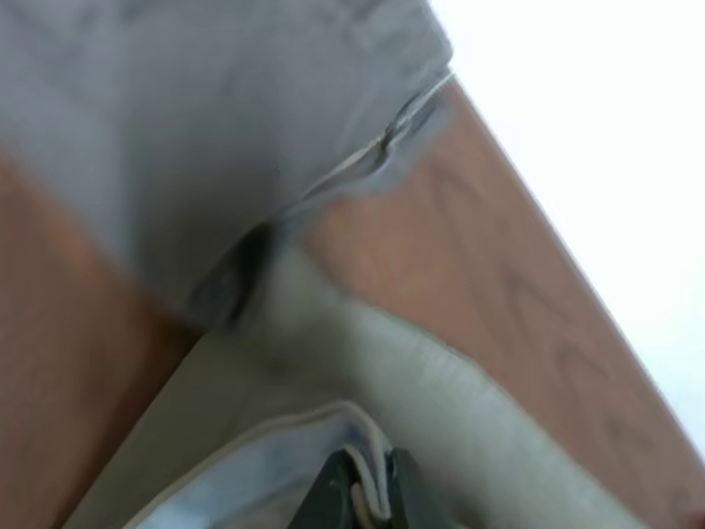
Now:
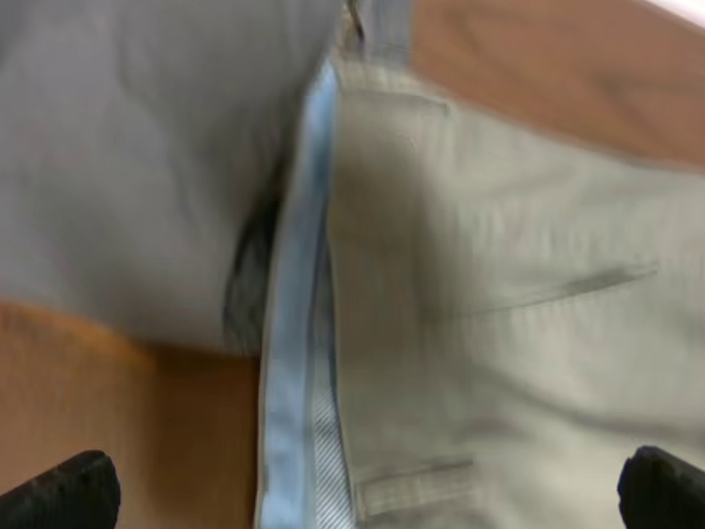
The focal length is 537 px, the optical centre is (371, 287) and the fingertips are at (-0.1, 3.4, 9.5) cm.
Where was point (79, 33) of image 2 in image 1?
[203, 39]
